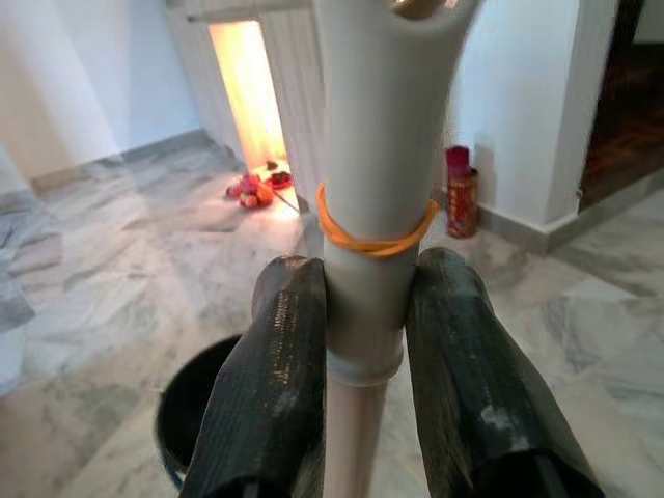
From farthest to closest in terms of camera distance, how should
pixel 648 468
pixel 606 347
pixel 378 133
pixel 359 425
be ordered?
pixel 606 347
pixel 648 468
pixel 359 425
pixel 378 133

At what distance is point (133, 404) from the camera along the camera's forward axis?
107.0 cm

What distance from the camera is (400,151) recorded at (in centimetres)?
7.0

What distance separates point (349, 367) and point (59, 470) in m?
1.153

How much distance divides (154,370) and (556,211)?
4.103 ft

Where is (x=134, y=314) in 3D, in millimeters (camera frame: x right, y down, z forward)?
(-653, 225, 1379)

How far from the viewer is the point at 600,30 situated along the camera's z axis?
1.022 metres

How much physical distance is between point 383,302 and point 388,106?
4.1 centimetres

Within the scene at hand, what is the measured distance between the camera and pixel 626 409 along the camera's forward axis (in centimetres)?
88.5

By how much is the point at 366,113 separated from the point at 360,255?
2.7 centimetres

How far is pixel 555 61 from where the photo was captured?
106.2 cm

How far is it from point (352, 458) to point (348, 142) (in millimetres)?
97

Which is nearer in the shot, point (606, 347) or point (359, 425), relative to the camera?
point (359, 425)

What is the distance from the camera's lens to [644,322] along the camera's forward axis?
1043mm

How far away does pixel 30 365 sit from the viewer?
4.120 ft

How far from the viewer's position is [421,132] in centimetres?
6.9

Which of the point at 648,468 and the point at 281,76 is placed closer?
the point at 648,468

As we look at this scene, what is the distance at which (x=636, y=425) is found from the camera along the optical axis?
86.3 cm

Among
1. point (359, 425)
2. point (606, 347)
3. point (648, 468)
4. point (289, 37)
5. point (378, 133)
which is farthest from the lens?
point (289, 37)

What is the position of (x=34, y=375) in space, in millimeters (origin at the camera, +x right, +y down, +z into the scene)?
(-863, 373, 1218)

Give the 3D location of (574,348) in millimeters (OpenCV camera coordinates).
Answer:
(573, 245, 1008)

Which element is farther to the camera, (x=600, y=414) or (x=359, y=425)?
(x=600, y=414)
